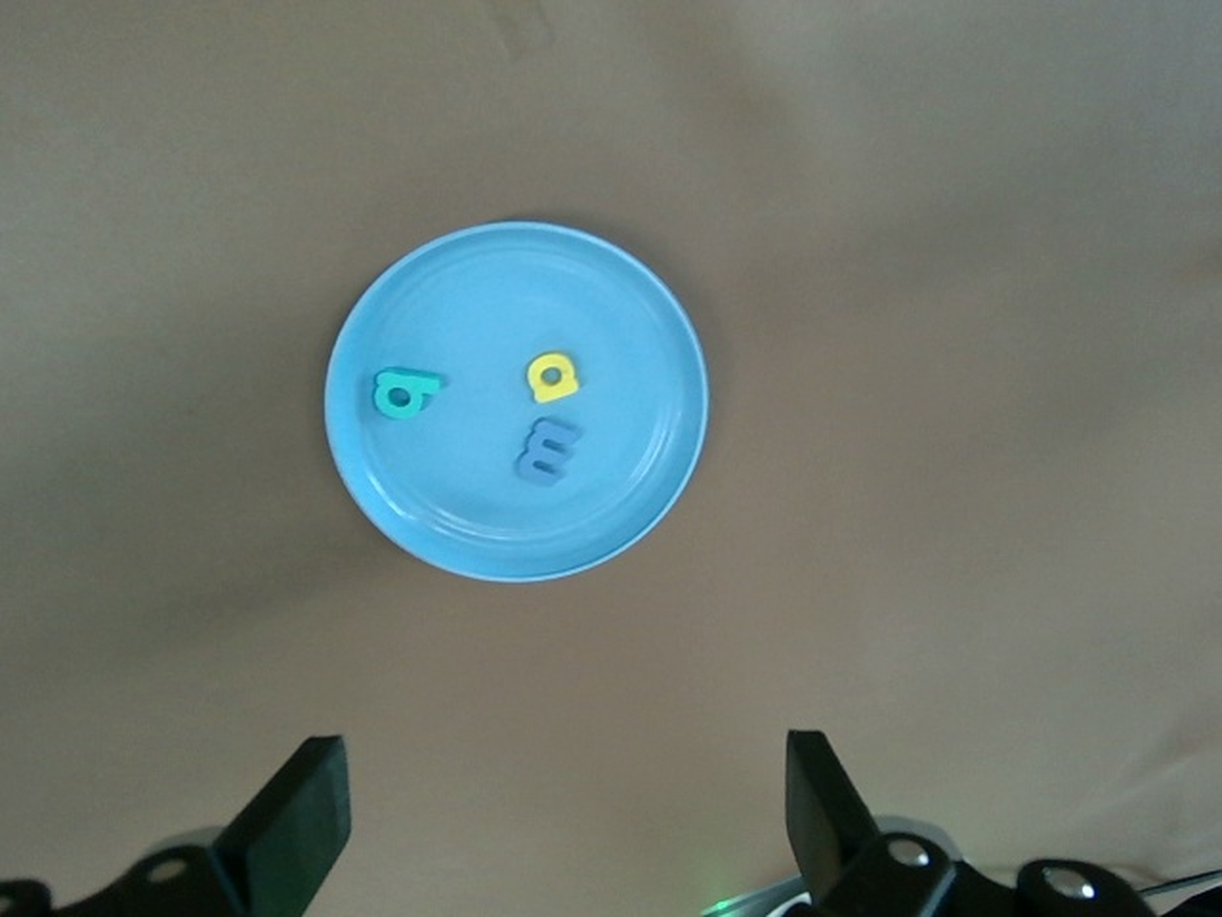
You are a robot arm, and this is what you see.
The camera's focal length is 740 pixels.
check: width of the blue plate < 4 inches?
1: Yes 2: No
2
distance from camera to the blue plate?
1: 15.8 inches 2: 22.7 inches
1
